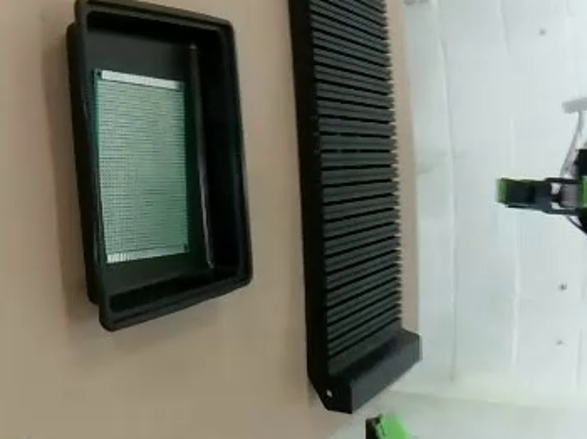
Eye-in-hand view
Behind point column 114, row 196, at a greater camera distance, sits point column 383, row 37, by 29.8 cm.
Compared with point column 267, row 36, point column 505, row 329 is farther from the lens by 117.7 cm.
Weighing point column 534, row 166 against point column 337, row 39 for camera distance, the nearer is point column 337, row 39.
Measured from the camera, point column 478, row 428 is 167.9 cm away.
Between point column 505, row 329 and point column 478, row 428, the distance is 30.4 cm.
